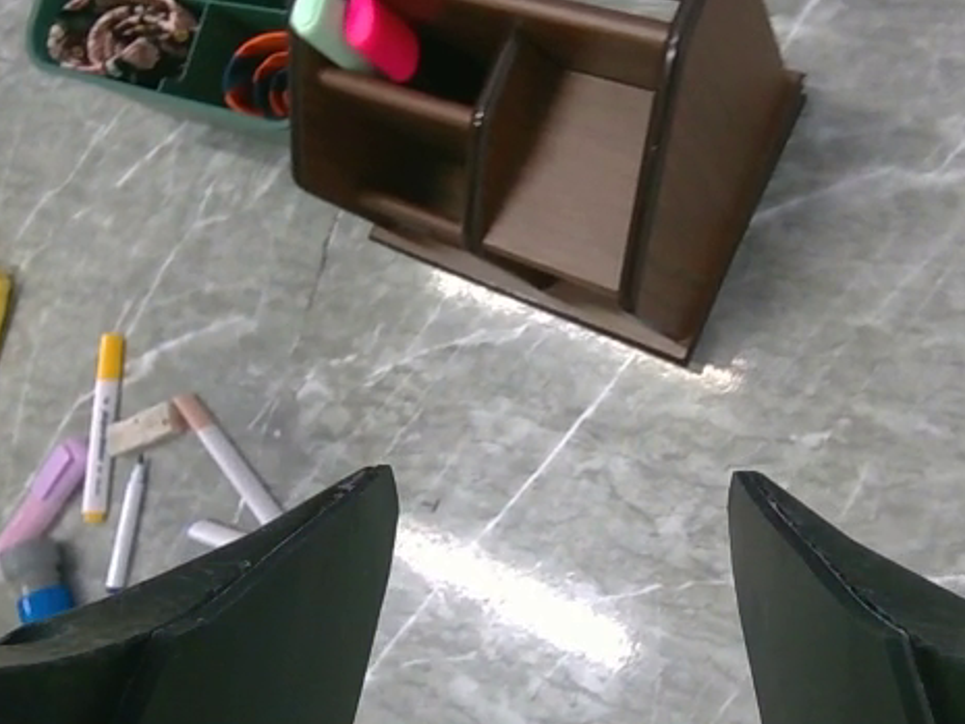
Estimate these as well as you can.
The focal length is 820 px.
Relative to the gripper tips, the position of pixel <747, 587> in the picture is lower.
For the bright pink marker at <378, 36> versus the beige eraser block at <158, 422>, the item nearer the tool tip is the bright pink marker.
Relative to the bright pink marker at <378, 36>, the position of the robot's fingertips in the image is lower.
